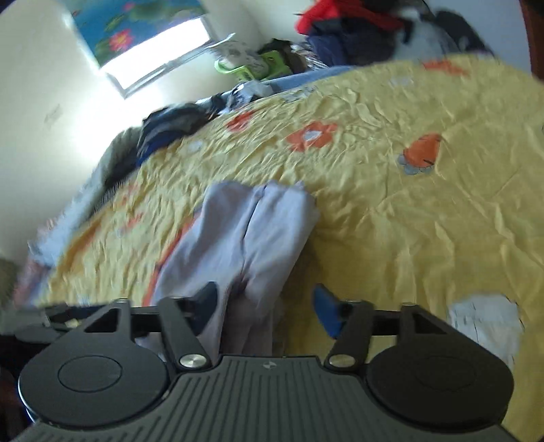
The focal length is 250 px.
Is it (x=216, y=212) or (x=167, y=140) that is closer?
(x=216, y=212)

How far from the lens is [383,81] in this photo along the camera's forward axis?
1.591 ft

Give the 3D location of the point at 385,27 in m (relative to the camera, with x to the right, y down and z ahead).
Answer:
(0.706, -1.218, 1.050)

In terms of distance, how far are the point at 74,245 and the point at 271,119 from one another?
69.9cm

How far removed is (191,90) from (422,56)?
198.5 centimetres

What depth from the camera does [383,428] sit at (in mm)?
34

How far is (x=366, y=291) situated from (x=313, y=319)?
0.050 meters

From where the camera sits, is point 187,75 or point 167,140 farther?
point 187,75

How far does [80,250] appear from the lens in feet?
2.026

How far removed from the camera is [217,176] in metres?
0.474

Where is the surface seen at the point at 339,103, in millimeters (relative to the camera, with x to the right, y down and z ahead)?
(152, -266, 482)

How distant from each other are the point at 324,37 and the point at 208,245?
5.041 feet

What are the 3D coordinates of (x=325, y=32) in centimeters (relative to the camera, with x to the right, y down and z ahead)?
(34.7, -119.9, 118.4)

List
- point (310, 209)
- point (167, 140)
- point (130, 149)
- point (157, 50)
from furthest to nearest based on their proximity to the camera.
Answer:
point (157, 50)
point (130, 149)
point (167, 140)
point (310, 209)

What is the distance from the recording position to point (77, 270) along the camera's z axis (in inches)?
20.56

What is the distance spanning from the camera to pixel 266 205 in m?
0.282

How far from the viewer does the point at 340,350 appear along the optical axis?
0.203 feet

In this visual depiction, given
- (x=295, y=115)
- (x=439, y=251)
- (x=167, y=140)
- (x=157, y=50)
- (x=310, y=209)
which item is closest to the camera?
(x=439, y=251)

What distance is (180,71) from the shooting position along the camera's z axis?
196.4 cm

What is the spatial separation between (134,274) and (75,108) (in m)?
2.084

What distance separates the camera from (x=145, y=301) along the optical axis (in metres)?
0.314

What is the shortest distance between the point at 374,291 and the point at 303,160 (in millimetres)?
246

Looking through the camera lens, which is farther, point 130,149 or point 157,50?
point 157,50
